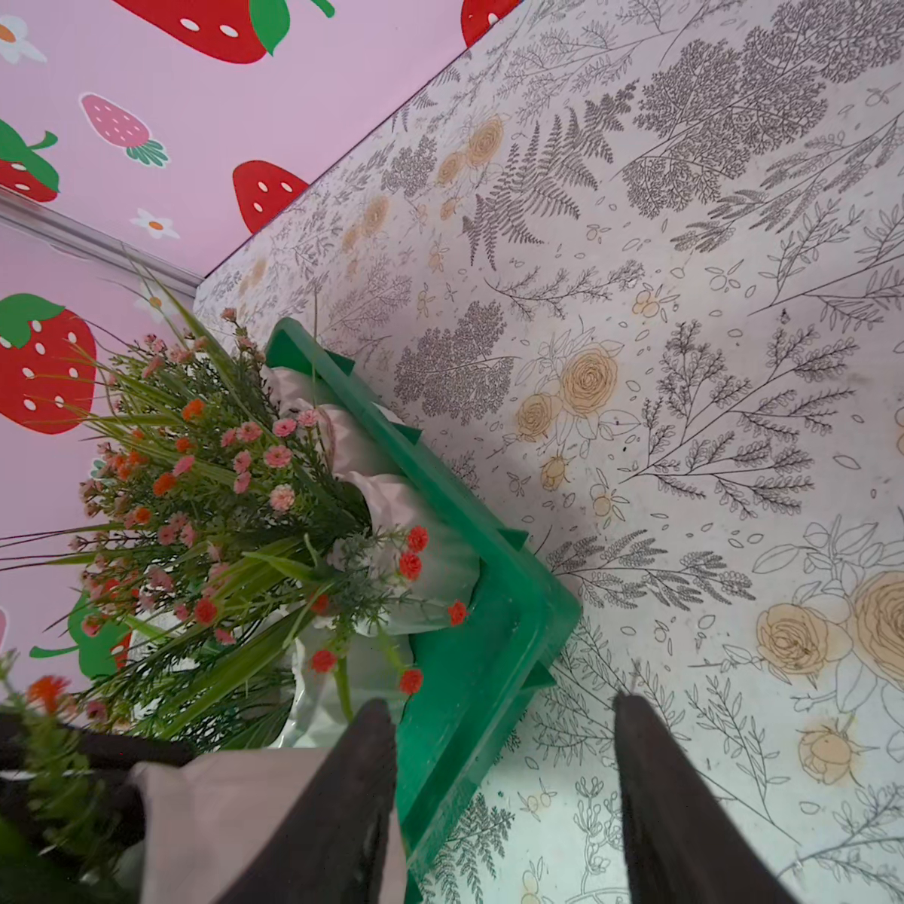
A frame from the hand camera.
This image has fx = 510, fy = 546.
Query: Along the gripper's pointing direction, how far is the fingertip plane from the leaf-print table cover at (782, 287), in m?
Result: 0.190 m.
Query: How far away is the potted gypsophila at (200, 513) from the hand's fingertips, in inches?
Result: 6.5 in.
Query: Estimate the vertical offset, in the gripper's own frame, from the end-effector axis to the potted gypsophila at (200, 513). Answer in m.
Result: 0.027 m down.
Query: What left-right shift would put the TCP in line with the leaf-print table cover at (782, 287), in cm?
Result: 13.5 cm to the right.
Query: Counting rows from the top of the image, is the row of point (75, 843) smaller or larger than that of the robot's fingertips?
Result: Larger.
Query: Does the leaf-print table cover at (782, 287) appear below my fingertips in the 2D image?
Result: No.
